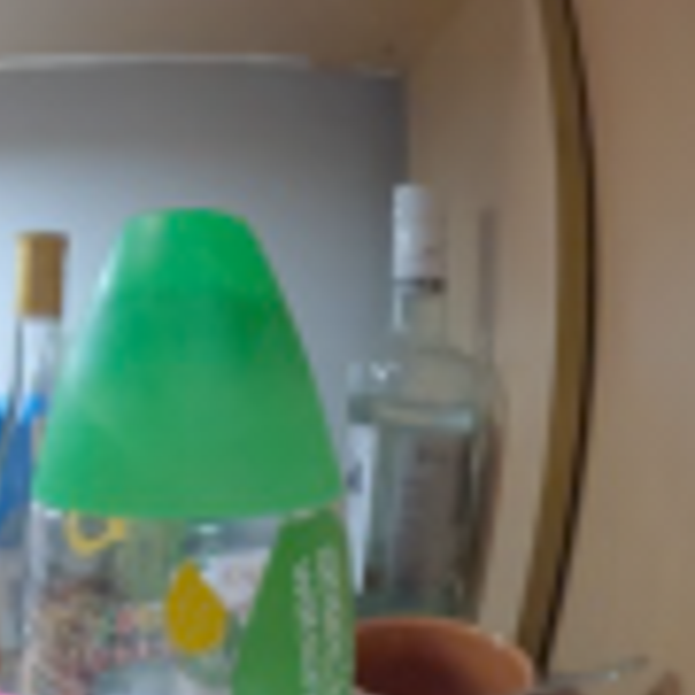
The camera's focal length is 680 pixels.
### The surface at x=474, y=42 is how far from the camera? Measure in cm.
Approx. 39.9 cm.

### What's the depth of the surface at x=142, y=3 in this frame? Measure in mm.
Approx. 413 mm.

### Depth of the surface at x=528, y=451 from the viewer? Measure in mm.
Approx. 330 mm.

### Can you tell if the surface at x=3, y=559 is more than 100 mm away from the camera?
Yes.

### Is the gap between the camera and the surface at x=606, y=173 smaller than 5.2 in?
No.

